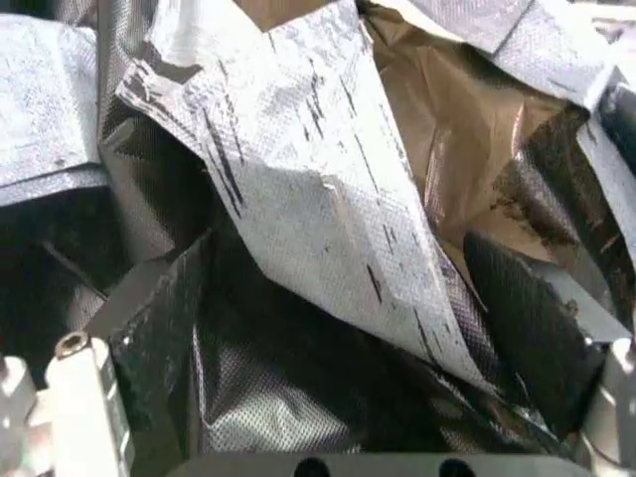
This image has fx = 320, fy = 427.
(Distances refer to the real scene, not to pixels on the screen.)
Input: Find the distance between pixel <71, 54> and pixel <529, 178>. Round it. Spell it out.
Output: eighteen centimetres
Input: What's the spatial distance between pixel <555, 208> and pixel <94, 70>? Round it. Spell it out.
Output: eighteen centimetres
Input: Is the gap between the camera and pixel <44, 92> smaller than 5 centimetres? True or false?
Output: false
